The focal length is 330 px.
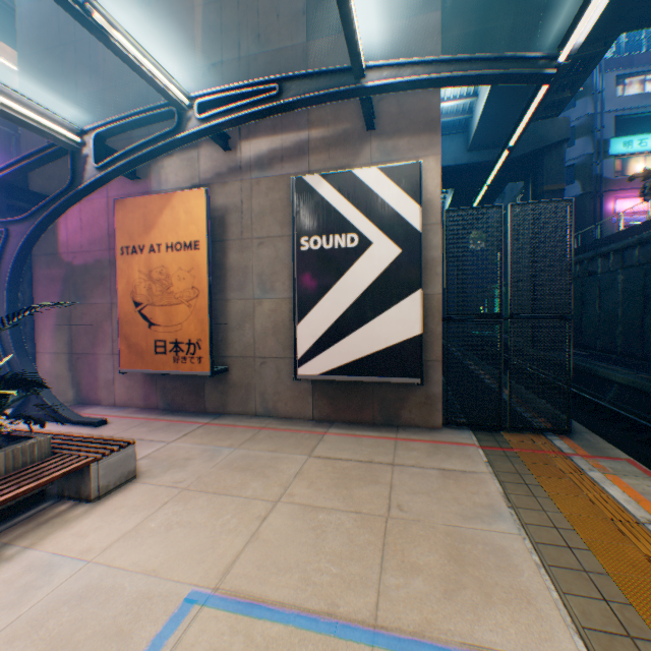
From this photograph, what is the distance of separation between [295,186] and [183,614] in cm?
693

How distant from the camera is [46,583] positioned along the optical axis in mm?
3156

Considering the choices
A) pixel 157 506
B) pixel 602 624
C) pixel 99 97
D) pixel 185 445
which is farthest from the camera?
pixel 99 97

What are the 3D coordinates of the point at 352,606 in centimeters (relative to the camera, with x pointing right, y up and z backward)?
(24, -247, -286)

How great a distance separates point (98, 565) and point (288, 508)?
2.10 m

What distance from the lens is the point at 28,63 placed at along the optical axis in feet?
32.4

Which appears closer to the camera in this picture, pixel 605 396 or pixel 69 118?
pixel 69 118

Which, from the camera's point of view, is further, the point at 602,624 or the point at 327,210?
the point at 327,210

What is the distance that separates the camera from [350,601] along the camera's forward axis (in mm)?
2908

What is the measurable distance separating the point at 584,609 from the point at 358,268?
5.57 m

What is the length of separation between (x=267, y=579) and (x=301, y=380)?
499cm

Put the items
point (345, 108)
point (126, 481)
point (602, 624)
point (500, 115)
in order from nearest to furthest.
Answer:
point (602, 624) → point (126, 481) → point (345, 108) → point (500, 115)

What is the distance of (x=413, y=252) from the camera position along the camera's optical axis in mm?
6445

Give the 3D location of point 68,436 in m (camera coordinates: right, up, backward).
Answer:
(-4.22, -1.83, -5.35)

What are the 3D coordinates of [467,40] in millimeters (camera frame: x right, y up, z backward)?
(5119, 10293, -11742)

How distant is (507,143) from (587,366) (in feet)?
42.8

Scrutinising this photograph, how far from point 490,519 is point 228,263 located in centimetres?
749

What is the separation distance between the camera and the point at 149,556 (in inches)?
137

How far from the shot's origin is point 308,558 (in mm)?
3424

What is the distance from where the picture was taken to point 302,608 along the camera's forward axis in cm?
284

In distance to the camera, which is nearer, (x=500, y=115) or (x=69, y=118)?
(x=69, y=118)

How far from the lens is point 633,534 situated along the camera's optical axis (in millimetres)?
3742

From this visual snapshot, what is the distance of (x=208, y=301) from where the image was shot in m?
7.64
